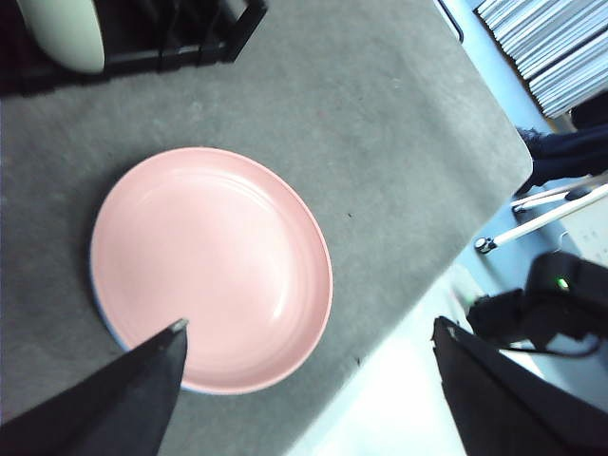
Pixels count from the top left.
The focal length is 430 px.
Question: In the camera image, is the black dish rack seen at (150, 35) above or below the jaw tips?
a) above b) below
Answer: a

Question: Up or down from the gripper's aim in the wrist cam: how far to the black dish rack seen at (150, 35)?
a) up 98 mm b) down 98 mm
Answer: a

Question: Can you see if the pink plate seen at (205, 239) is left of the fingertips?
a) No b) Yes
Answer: b

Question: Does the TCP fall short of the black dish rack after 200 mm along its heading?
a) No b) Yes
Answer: b

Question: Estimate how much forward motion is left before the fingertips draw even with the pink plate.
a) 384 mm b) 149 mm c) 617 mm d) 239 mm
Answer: d

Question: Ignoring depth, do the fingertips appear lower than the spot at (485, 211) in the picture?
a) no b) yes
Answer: b

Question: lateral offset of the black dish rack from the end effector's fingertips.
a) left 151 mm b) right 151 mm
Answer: a

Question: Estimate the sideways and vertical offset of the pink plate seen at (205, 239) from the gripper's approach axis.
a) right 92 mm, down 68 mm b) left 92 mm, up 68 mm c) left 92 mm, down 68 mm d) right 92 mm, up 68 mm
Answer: c

